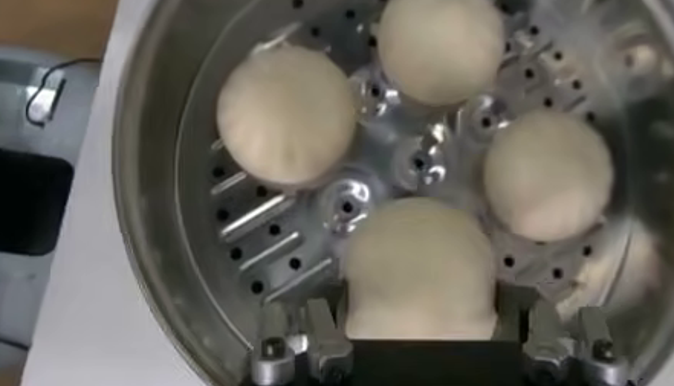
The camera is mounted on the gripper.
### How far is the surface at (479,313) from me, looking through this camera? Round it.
About 21 cm from the camera.

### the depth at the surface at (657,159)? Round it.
About 26 cm.

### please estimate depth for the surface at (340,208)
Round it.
Maybe 30 cm.

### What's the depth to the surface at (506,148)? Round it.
Its depth is about 27 cm.

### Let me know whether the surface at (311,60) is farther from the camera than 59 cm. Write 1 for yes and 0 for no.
0

